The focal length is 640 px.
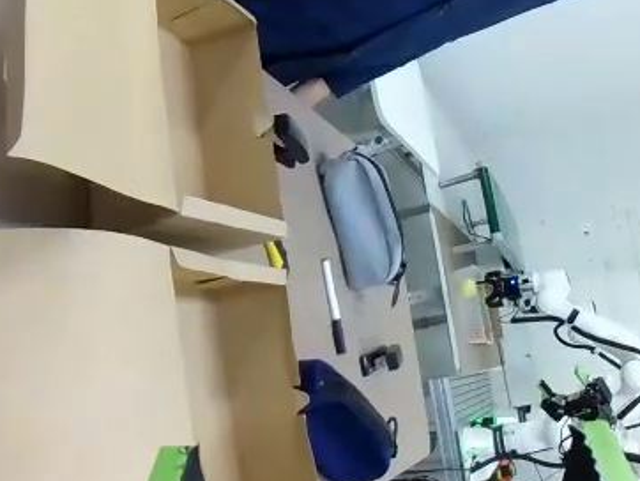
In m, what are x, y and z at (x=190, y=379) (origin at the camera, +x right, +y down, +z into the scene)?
(-0.119, 0.125, 0.566)

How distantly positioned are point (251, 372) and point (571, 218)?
315.8 cm

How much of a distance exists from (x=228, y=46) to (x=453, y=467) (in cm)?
186.2

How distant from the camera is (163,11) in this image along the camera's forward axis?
0.606 meters

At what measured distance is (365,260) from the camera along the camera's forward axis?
1010mm

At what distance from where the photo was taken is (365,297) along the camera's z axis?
104.2 centimetres

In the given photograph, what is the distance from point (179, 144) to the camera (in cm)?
63.4

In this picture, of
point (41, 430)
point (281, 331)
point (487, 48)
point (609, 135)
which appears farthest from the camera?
point (609, 135)

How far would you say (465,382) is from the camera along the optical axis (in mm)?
2446

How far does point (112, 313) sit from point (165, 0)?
351 mm

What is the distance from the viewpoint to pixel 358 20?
0.866m

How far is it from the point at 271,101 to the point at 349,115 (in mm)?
847

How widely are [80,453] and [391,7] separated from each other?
71.6cm

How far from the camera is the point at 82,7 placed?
1.153ft

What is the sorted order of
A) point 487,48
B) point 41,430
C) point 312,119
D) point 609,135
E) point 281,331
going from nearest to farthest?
point 41,430
point 281,331
point 312,119
point 487,48
point 609,135

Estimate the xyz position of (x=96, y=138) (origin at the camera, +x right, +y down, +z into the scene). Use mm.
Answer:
(-128, -59, 351)

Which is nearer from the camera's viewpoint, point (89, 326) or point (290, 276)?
point (89, 326)

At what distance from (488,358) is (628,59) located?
5.655ft

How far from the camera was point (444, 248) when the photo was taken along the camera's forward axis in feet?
7.639

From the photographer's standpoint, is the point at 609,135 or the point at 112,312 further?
the point at 609,135

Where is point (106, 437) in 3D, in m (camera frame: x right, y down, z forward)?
(-0.124, 0.112, 0.344)

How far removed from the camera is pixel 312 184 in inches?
37.32
